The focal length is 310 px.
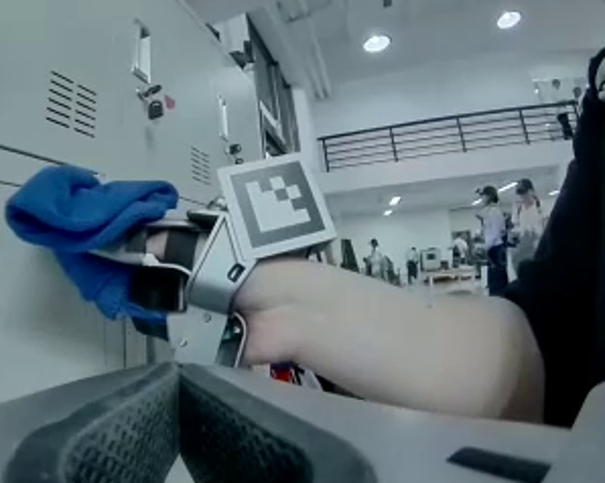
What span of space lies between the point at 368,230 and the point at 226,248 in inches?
219.02

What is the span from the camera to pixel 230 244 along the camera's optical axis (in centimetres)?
18.3

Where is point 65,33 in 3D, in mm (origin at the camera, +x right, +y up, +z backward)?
(-238, 236, -221)

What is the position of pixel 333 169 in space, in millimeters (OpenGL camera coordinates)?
(543, 1167, -5192)

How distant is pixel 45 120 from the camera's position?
20.5cm

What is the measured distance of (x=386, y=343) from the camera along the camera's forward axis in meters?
0.208

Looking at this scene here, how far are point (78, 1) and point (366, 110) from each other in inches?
211.33

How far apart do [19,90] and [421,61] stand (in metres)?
5.895

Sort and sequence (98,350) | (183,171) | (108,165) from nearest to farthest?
(98,350), (108,165), (183,171)

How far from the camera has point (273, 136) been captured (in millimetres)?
3592

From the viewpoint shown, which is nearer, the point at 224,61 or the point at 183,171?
the point at 183,171

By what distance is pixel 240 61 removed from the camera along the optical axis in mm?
796

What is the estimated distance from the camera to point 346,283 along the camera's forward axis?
0.685 feet

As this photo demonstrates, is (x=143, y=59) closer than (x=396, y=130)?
Yes

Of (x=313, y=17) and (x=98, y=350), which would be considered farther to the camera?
(x=313, y=17)

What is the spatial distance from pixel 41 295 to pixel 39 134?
155 mm

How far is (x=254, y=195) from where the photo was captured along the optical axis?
0.640ft

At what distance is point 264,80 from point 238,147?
12.368 ft

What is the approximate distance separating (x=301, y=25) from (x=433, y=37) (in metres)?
2.254

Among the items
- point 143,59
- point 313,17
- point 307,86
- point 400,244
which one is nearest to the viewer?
point 143,59

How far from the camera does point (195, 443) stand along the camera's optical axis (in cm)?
8.9

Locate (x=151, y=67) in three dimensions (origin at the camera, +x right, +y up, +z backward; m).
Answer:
(-0.211, 0.270, -0.384)

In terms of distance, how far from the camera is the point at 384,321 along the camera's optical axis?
0.211m
